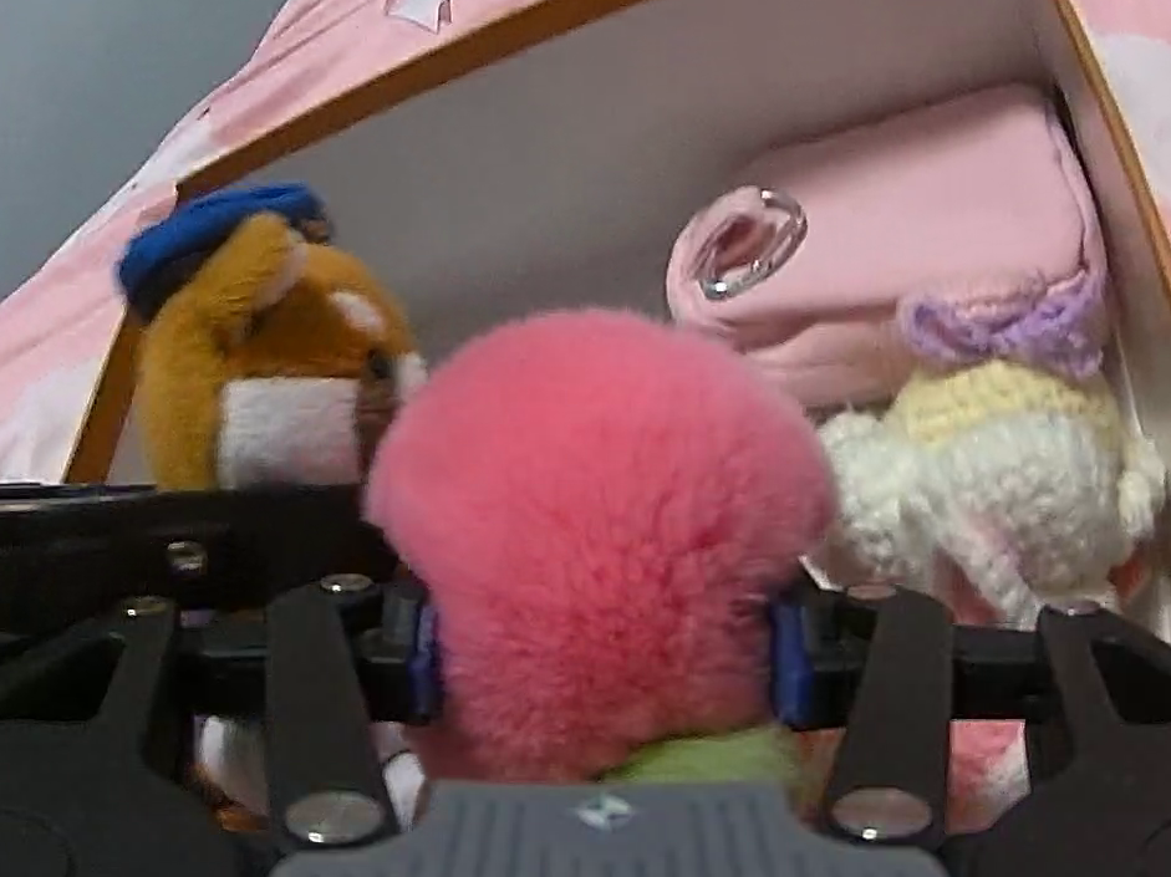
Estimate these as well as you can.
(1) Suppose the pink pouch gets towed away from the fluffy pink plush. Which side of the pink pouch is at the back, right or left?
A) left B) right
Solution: A
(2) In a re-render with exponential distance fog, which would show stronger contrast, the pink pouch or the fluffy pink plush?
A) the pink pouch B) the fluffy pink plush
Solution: B
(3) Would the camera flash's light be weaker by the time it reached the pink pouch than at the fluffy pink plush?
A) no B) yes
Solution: B
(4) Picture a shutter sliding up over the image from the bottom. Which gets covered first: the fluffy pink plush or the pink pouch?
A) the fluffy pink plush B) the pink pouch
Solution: A
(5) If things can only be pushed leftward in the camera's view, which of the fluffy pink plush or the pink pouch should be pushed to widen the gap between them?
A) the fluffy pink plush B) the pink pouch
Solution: A
